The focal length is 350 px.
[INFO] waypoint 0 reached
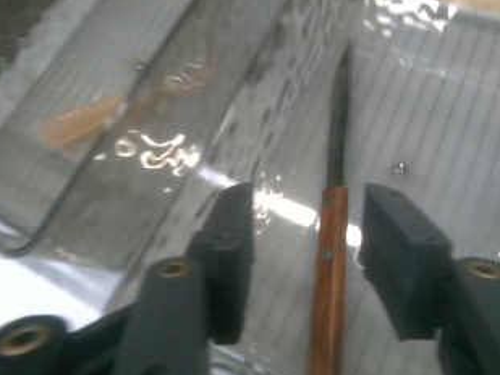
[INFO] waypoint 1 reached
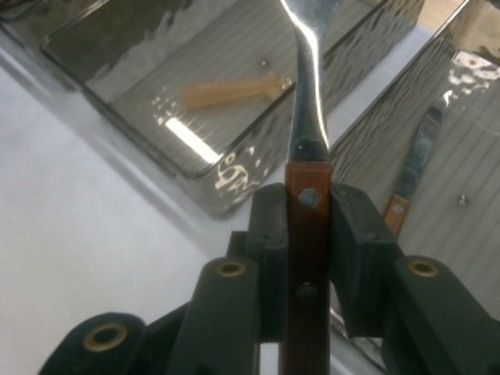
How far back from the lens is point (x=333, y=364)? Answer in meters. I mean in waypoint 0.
roughly 0.165 metres
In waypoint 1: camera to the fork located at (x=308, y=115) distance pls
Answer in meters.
roughly 0.087 metres
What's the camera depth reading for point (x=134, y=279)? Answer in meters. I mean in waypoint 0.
roughly 0.210 metres
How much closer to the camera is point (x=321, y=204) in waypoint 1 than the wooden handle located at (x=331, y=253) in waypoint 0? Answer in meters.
0.097 metres
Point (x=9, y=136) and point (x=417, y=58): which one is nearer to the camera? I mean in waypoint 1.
point (x=417, y=58)
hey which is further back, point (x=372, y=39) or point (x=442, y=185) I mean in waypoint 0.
point (x=372, y=39)
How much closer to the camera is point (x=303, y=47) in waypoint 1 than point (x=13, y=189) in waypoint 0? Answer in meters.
0.158 metres
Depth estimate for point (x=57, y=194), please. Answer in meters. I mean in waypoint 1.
roughly 0.279 metres
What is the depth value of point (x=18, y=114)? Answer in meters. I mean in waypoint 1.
roughly 0.316 metres
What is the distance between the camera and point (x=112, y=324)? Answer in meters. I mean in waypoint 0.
roughly 0.067 metres
